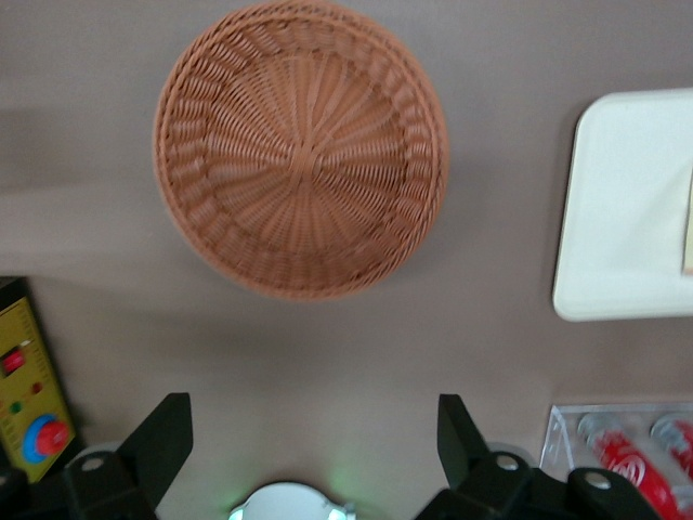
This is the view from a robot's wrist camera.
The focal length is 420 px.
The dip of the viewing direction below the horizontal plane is 68 deg.
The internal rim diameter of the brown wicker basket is 27 cm.
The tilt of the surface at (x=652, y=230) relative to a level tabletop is 1 deg.
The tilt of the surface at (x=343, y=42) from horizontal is 65 deg.
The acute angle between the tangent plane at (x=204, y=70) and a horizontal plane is 60 deg.
